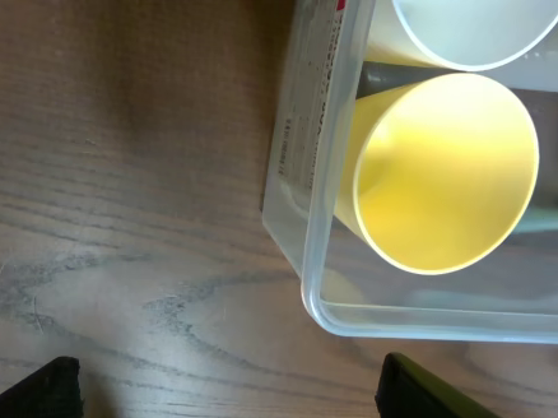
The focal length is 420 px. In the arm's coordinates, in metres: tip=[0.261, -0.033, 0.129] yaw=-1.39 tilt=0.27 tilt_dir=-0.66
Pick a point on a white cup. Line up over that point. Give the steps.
White cup: at (468, 36)
Spot straight below the gripper: (166, 222)
Error right in the image: about 0.101 m
Error up in the image: about 0.085 m
Image right, in the arm's axes = (cos(yaw), sin(yaw)) = (cos(-1.39), sin(-1.39)) = (0.180, -0.984)
Image up, in the arm's axes = (-sin(yaw), cos(yaw)) = (0.984, 0.180)
Move = error right * image right + error up * image up = 0.101 * (0.180, -0.984) + 0.085 * (0.984, 0.180) = (0.102, -0.084) m
Target = tip + move = (0.261, -0.033) + (0.102, -0.084) = (0.363, -0.117) m
Length of the move = sqrt(0.102^2 + (-0.084)^2) = 0.132 m
Lined up to begin with (within 0.02 m)? 0.132 >= 0.02, so no
